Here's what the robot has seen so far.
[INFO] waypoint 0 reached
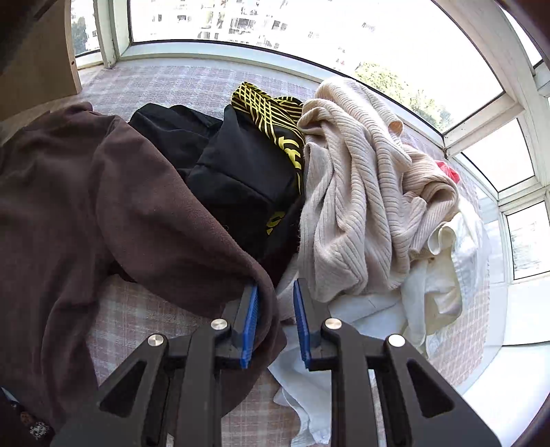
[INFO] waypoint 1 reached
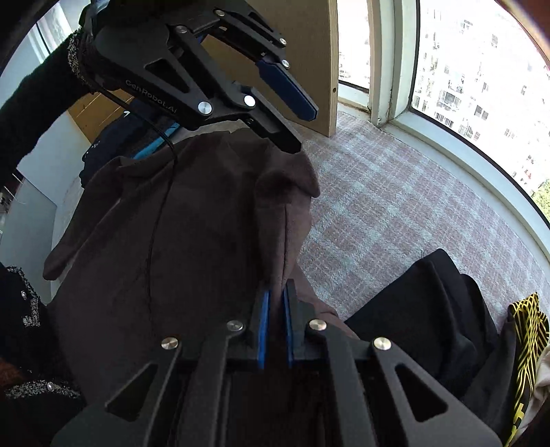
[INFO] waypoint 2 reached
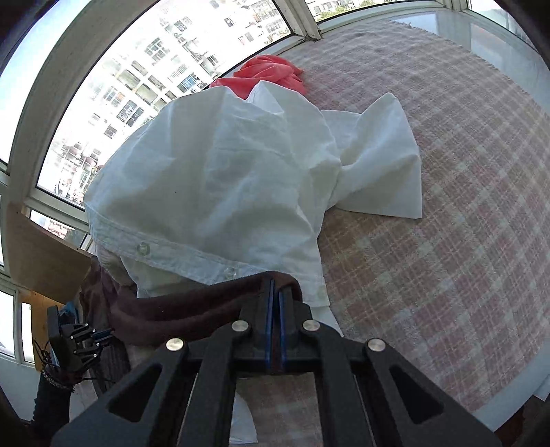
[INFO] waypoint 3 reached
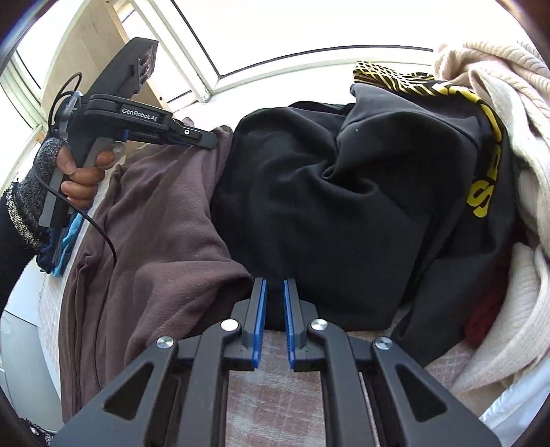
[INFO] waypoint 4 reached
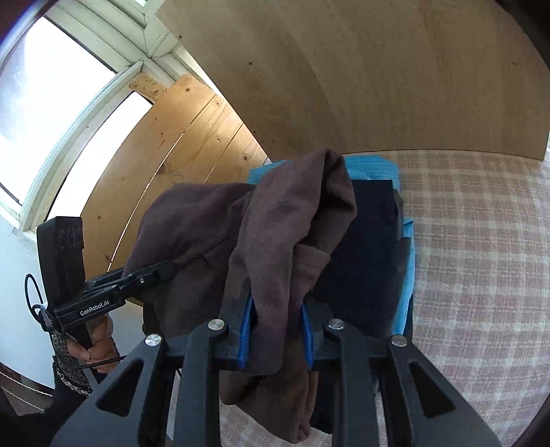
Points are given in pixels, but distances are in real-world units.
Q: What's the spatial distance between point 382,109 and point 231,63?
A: around 0.236 m
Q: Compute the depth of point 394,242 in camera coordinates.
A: around 0.171 m
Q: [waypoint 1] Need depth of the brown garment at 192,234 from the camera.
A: around 0.189 m
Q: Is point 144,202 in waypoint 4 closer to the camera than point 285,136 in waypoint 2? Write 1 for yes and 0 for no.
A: 0
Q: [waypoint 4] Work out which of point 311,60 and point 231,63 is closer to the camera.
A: point 311,60
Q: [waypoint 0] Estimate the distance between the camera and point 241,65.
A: around 0.322 m
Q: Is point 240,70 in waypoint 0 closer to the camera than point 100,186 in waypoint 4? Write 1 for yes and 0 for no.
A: 0
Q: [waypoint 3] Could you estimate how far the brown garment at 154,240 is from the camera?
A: around 0.158 m
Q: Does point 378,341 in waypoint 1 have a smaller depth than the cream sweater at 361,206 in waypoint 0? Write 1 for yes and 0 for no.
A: 1
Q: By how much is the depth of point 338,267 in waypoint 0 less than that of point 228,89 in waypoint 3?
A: 0.221 m
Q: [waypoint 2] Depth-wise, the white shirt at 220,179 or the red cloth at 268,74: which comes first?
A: the white shirt
